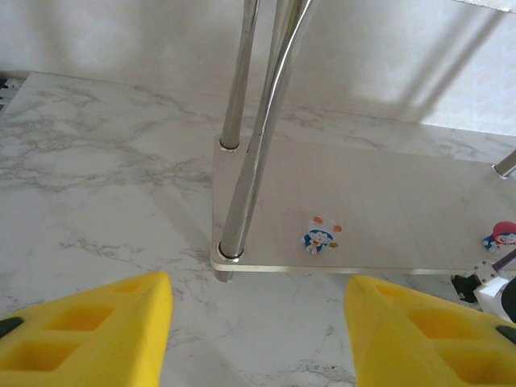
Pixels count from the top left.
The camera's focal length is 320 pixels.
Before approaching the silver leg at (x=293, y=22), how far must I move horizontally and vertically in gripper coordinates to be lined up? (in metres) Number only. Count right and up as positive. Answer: 0.014, 0.070
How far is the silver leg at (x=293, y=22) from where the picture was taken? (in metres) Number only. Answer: 0.147
